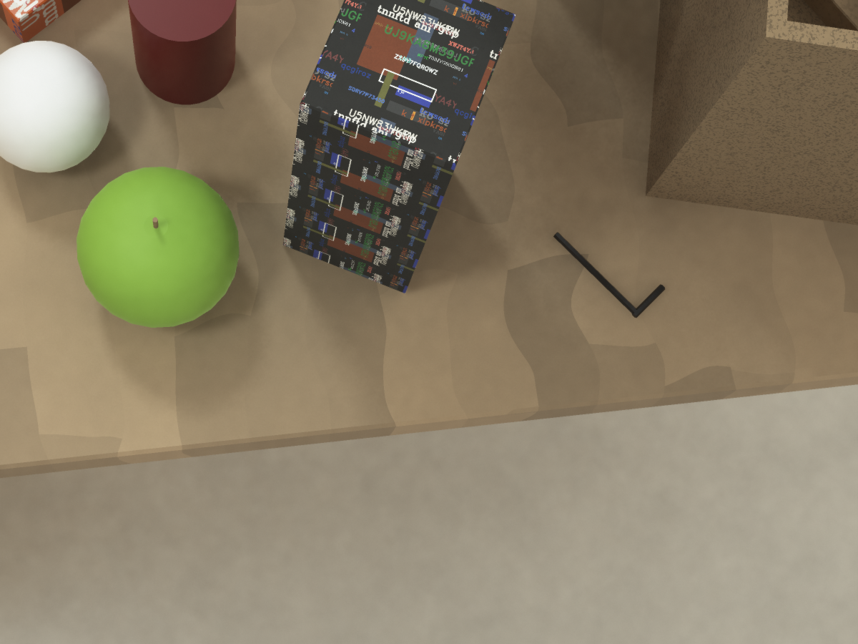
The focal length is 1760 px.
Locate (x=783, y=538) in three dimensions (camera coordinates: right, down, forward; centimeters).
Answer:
(37.3, 22.8, 185.3)

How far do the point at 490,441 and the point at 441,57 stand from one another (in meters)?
1.129

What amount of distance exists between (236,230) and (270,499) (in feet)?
3.115

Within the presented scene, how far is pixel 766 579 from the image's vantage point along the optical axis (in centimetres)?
184.0

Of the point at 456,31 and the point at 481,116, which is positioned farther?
the point at 481,116

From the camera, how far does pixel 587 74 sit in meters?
0.973

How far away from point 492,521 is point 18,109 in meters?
1.041

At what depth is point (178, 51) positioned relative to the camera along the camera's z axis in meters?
0.870

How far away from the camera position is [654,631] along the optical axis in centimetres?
181.4

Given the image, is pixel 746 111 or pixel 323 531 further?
pixel 323 531

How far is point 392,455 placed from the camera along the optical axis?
5.991 ft

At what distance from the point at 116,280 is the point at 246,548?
969mm

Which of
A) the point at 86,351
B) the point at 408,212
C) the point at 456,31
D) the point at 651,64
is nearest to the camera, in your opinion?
the point at 456,31

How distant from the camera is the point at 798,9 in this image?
994 millimetres

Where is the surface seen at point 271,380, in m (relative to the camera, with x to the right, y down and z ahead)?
(-0.082, 0.030, 0.912)

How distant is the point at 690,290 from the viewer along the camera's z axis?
3.116 ft

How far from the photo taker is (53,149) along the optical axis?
2.877 feet
